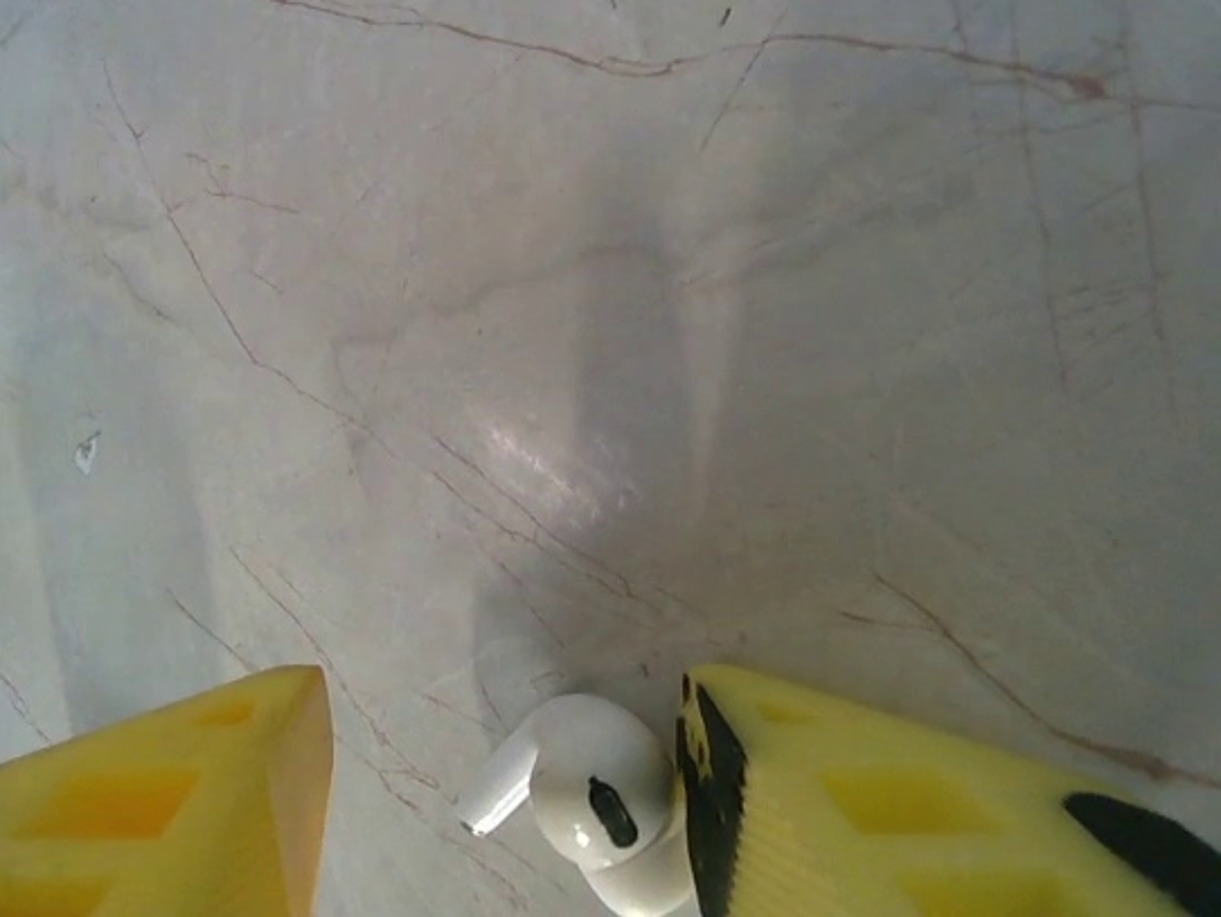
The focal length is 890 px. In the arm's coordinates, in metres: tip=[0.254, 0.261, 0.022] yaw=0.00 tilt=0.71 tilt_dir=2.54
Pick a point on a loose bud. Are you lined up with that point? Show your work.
Loose bud: pixel (595, 807)
Going straight down, the gripper lands at: (565, 672)
Offset right in the image ~ 0.008 m
Offset up in the image ~ -0.010 m
Image right, in the arm's axes = (cos(yaw), sin(yaw)) = (cos(0.00), sin(0.00)) = (1.000, 0.000)
Image up, in the arm's axes = (-sin(yaw), cos(yaw)) = (0.000, 1.000)
Move = offset right * image right + offset up * image up = 0.008 * (1.000, 0.000) + (-0.010) * (0.000, 1.000) = (0.008, -0.010) m
Goal = tip + move = (0.254, 0.261) + (0.008, -0.010) = (0.262, 0.251) m
Length of the move = sqrt(0.008**2 + (-0.010)**2) = 0.013 m
Lined up (within 0.02 m)? 0.013 < 0.02, so yes
